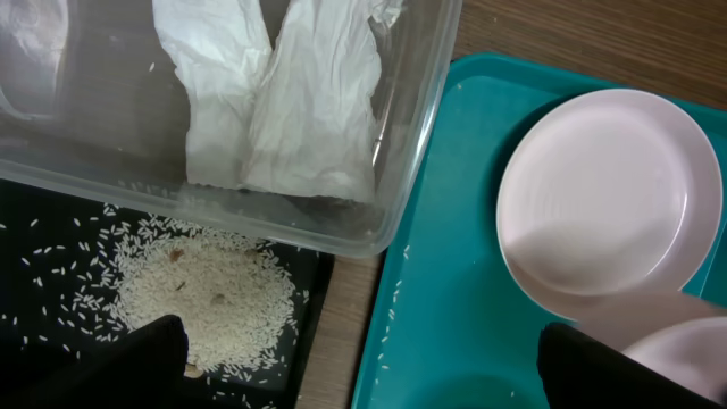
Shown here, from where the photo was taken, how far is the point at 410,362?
316 mm

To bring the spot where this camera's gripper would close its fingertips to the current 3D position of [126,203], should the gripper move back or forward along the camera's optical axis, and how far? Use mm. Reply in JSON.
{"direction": "forward", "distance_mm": 94}

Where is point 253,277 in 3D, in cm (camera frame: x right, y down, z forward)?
(-8.9, 5.7, 29.5)

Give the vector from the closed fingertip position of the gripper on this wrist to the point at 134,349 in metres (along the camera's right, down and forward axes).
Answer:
(-0.046, -0.005, -0.021)

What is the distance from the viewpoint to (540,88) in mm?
289

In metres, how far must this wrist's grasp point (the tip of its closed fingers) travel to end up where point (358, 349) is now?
0.235

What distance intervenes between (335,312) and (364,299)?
2.6cm

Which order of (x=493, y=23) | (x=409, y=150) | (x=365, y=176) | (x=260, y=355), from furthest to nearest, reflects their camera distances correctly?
1. (x=260, y=355)
2. (x=493, y=23)
3. (x=365, y=176)
4. (x=409, y=150)

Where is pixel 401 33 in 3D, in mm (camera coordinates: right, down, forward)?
(26, -123, 262)

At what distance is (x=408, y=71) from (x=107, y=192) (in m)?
0.206

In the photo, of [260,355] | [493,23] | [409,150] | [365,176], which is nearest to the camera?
[409,150]

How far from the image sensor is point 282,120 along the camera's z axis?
0.235 m

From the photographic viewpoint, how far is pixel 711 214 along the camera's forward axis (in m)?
0.297

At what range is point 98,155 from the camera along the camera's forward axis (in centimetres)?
27.0

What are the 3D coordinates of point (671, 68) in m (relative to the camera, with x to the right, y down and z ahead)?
(0.250, -0.111, 0.296)

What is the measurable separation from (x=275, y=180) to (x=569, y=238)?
24.4 centimetres

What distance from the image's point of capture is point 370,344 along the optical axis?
1.006 feet

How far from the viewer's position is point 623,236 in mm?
310

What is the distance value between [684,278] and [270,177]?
33.9 cm

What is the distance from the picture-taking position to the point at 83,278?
28.7 cm

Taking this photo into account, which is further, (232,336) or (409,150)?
(232,336)

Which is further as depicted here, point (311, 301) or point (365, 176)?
point (311, 301)

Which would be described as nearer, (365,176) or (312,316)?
(365,176)

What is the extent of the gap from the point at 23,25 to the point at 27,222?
5.56 inches

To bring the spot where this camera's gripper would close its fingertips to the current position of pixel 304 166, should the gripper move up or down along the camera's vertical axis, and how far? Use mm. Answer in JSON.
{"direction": "up", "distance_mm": 59}

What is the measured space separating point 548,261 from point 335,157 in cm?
20.0

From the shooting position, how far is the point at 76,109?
0.267 meters
